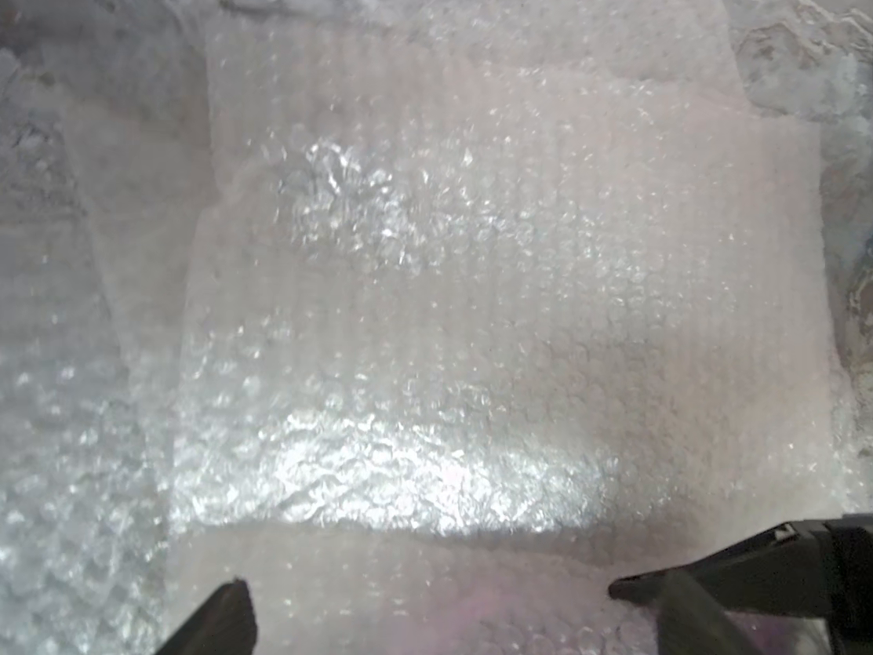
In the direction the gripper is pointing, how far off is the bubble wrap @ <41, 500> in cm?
Looks like 6.0 cm.
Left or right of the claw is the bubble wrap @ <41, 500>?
Going by the photo, left.
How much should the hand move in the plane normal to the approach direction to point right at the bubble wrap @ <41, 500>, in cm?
Move 13.1 cm to the left and 4.0 cm down.
